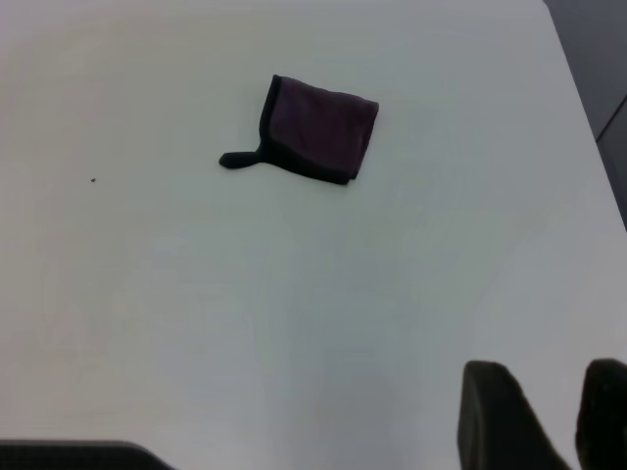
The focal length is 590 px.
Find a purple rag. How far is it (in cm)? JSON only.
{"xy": [318, 126], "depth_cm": 60.8}
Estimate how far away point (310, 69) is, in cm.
67.7
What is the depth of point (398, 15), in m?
0.734
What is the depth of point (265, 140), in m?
0.607
